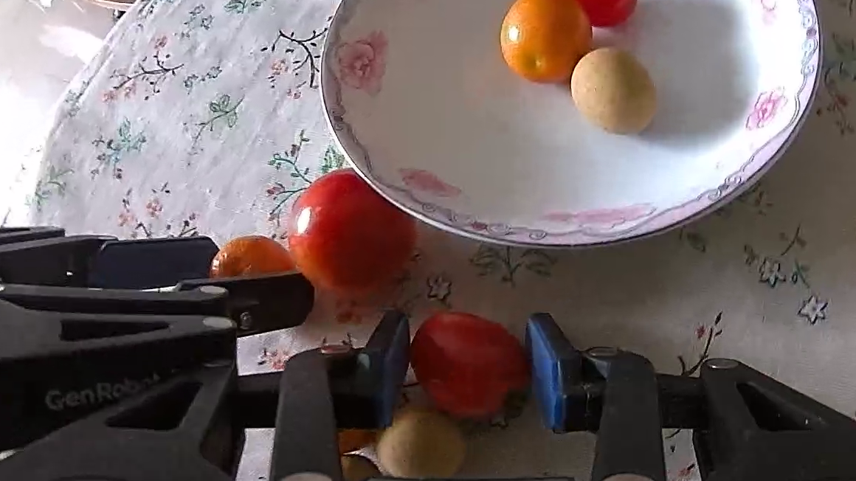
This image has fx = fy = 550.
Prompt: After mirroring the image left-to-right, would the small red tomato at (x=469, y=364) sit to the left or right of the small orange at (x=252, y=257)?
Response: left

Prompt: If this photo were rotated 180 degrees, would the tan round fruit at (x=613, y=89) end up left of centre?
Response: yes

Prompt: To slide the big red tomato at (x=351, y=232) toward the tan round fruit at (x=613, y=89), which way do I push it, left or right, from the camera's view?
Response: right

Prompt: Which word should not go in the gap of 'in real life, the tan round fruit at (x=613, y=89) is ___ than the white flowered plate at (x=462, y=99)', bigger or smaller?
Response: bigger

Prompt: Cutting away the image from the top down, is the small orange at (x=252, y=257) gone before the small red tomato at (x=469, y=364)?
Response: yes

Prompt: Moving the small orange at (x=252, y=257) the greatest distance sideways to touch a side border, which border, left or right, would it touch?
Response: right

